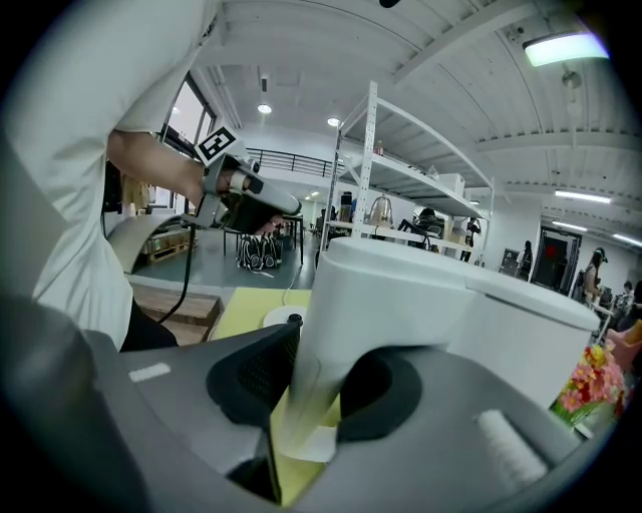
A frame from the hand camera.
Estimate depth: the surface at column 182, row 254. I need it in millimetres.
1974
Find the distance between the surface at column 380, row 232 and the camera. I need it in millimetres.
874
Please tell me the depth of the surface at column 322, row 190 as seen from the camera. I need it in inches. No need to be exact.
293
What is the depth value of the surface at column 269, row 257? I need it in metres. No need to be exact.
1.97
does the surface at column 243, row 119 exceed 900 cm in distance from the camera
nope
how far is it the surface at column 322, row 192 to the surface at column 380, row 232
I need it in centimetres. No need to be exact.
730
